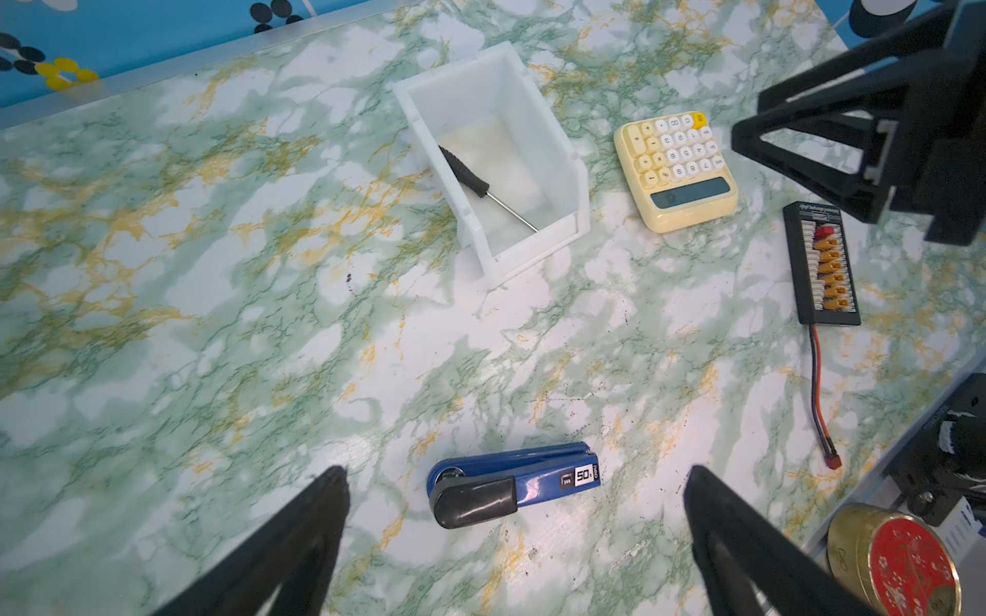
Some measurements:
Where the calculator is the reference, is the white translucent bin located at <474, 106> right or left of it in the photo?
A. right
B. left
B
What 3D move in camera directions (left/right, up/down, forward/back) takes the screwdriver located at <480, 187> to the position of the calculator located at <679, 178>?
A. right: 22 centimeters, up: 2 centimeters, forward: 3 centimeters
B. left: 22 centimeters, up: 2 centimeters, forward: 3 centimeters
A
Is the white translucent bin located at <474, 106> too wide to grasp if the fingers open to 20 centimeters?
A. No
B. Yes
A
